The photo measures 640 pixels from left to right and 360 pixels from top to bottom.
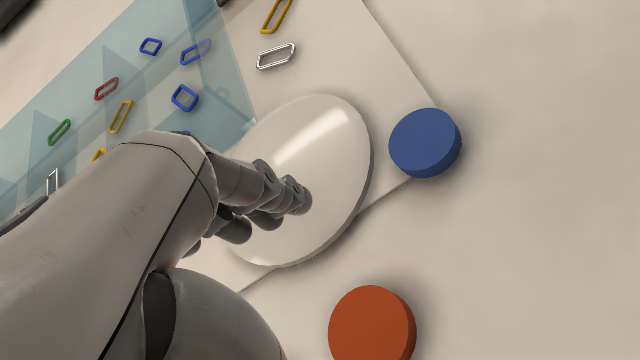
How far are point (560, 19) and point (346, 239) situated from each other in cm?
16.5

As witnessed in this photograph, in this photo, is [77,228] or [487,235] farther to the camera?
[487,235]

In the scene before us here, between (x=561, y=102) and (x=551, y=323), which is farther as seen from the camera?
(x=561, y=102)

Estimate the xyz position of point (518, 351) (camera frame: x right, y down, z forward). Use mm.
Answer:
(84, 72, 205)

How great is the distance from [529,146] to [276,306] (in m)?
0.163

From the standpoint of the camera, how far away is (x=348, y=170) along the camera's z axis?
282 millimetres

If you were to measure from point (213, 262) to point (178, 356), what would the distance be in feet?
0.779

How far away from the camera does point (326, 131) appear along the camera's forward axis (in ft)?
0.998

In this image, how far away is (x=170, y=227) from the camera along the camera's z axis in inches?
4.21

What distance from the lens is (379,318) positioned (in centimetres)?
23.4

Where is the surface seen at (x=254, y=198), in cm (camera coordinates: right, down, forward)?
(-2.3, 0.7, 17.4)

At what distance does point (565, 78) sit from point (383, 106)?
0.100 metres

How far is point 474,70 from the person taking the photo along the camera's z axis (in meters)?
0.275

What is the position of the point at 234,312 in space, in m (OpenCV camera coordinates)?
(-0.018, 0.027, 0.101)

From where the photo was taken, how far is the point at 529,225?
224mm

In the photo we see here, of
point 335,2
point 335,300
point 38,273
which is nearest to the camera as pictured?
point 38,273

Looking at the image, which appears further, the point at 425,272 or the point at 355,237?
the point at 355,237

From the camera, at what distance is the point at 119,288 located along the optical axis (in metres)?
0.085

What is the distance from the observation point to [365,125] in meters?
0.293

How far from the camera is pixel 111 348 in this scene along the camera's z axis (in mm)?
77

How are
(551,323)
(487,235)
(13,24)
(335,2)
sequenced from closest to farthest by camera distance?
(551,323) → (487,235) → (335,2) → (13,24)

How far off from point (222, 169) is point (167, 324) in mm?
67

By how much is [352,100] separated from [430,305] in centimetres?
14.1
